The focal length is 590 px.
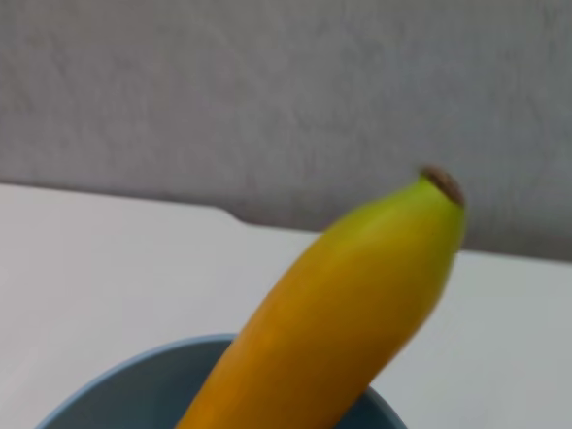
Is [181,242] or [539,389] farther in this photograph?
[181,242]

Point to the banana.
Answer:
(337,327)

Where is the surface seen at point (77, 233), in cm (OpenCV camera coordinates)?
(-22.4, 2.0, 63.3)

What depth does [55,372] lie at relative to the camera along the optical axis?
452 millimetres

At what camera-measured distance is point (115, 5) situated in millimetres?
538

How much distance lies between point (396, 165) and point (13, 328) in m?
0.361

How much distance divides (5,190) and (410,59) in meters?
0.537

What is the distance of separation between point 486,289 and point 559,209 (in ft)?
0.319

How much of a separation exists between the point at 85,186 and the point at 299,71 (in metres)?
0.335

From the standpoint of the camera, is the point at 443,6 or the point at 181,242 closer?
the point at 443,6

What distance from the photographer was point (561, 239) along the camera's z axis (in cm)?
51.2

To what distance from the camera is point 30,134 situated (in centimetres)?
68.7

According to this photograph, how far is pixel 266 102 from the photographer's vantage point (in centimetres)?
53.7

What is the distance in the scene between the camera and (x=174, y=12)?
0.518 meters

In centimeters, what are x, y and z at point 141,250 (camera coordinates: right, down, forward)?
(-14.5, 3.6, 58.8)

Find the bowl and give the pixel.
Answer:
[113, 404]

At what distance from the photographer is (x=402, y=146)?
20.14 inches

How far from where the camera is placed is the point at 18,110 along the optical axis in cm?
67.1

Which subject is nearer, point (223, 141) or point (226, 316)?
point (226, 316)
